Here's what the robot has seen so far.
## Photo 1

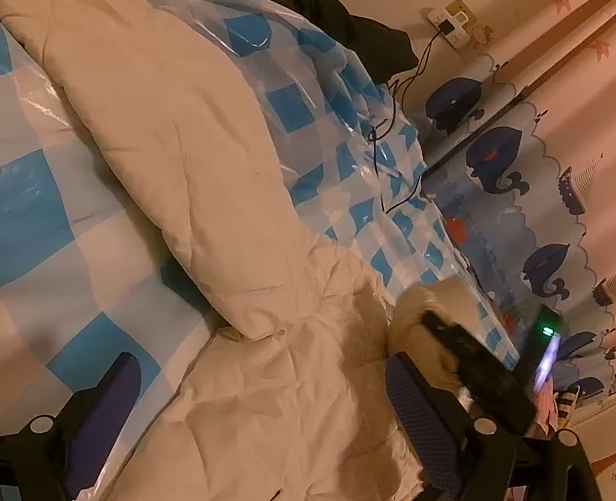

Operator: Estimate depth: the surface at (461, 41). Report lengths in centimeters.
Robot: Approx. 79.5cm
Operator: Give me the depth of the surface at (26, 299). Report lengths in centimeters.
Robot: Approx. 10.6cm
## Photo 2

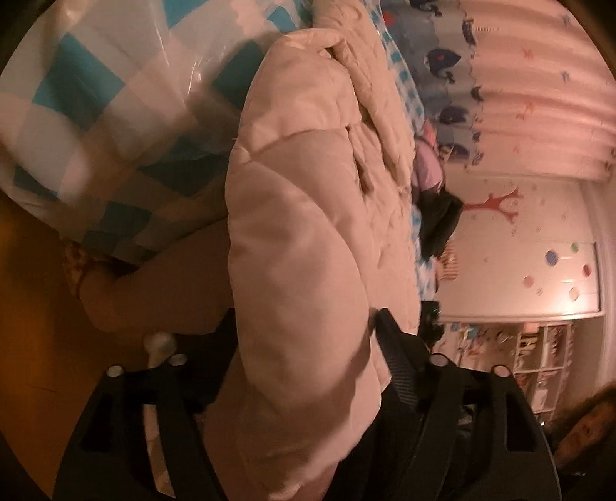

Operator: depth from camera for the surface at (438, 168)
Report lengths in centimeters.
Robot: Approx. 91.5cm
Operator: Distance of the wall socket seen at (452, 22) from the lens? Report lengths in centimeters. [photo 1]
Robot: Approx. 76.8cm
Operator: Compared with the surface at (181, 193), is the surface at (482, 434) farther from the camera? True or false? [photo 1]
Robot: False
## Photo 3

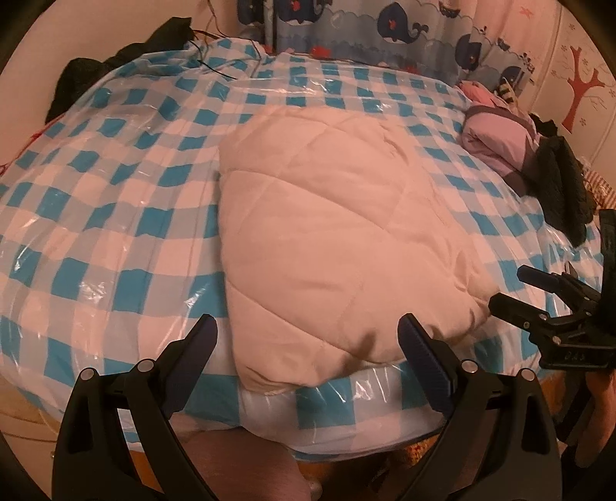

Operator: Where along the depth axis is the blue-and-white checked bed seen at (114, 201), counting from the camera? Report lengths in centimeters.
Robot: Approx. 28.6cm
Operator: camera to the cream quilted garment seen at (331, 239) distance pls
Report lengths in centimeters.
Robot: Approx. 16.3cm
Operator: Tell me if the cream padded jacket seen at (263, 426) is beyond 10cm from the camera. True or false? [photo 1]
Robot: True
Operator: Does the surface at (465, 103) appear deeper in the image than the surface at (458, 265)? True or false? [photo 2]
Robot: False
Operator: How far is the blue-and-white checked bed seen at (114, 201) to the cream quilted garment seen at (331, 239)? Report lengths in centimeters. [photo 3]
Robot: Approx. 35.2cm
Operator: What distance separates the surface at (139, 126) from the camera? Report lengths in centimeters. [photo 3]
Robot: Approx. 37.5cm
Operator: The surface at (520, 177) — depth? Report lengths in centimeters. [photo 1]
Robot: Approx. 85.5cm
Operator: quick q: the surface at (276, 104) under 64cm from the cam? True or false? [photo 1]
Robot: True
